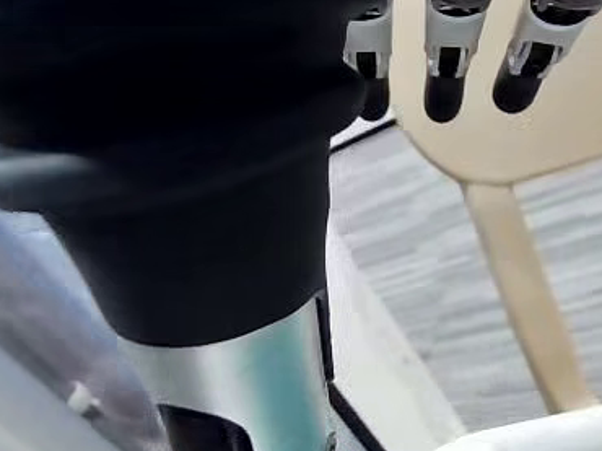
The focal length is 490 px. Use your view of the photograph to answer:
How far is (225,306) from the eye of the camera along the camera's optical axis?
2.18 inches

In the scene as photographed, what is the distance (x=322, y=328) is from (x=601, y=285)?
104.8cm

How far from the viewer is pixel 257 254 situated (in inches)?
2.09

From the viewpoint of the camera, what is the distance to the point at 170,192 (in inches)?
1.86

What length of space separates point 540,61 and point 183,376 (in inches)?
5.22

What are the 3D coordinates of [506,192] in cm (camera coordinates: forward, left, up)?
(22.6, -9.9, 1.6)

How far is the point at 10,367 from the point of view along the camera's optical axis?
275mm

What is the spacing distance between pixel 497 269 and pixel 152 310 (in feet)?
0.707

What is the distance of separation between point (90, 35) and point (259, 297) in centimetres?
3.0

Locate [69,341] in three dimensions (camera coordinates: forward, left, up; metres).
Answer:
(0.305, 0.133, -0.067)

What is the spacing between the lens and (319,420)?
0.070m

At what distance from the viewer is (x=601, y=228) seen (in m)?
1.018

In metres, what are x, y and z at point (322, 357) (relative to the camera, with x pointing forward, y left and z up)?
(0.068, -0.003, -0.018)

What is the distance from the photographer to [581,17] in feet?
0.380

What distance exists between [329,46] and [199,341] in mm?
35

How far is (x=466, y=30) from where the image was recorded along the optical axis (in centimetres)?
13.3

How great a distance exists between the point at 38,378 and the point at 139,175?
0.282 m

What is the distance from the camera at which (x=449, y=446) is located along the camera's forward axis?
176 mm
